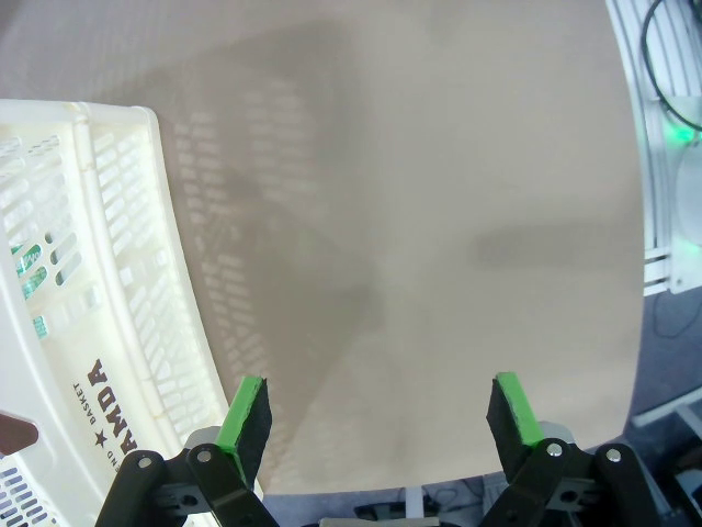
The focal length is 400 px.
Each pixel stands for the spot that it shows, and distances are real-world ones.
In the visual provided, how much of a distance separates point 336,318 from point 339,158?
0.376ft

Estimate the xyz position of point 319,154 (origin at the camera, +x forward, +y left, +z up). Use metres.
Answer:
(0.259, 0.020, 0.078)

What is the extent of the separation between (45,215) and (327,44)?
20.1cm

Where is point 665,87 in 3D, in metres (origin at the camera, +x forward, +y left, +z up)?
(0.319, -0.365, 0.212)

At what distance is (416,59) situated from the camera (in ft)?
0.77

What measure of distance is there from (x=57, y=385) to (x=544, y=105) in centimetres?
33.0

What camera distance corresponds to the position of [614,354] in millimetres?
280

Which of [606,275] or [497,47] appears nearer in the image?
[497,47]

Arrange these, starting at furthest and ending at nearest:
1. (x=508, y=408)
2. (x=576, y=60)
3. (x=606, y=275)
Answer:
(x=606, y=275), (x=576, y=60), (x=508, y=408)

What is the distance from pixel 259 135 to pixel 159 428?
0.677ft

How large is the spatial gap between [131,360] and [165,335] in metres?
0.05

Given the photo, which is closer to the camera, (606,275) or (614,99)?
(614,99)

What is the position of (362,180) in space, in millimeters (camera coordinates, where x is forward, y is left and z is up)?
(262, -8, 60)

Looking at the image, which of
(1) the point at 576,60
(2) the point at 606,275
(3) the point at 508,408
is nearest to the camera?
(3) the point at 508,408

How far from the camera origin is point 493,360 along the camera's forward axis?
29.0 centimetres

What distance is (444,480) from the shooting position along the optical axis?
32.9cm

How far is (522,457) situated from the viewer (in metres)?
0.09

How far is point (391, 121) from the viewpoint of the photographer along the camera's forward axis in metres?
0.25

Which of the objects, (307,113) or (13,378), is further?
(307,113)

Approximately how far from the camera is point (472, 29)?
225mm

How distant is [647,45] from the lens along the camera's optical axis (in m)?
0.31

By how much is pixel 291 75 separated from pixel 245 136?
0.05m

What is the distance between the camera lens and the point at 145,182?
0.25 metres
